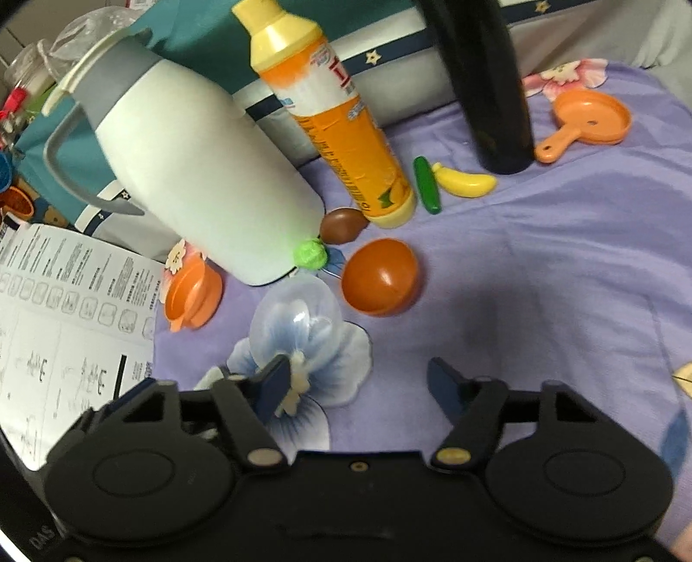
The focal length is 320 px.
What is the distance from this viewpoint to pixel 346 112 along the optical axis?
20.3cm

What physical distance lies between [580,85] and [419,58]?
207 mm

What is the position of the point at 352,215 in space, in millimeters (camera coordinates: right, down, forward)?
(-6, -69, 313)

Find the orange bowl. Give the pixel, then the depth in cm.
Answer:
(380, 276), 26.8 cm

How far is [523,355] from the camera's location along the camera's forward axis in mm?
199

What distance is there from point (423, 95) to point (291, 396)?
1.104ft

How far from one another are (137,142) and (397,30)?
0.256 metres

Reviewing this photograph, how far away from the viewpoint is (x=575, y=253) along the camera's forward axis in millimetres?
207

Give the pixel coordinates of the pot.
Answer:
(192, 294)

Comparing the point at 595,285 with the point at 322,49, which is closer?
the point at 322,49

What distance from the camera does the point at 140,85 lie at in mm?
177

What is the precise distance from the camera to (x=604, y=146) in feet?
0.728

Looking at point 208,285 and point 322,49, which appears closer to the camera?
point 322,49

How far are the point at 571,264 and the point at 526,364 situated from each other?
3.36 inches

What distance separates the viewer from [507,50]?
175mm

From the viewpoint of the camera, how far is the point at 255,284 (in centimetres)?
35.7

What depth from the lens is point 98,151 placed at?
1.136 ft

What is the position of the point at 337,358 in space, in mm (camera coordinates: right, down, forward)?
(-18, 62, 268)

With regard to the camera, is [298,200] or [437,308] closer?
[437,308]

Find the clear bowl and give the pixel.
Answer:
(296,317)
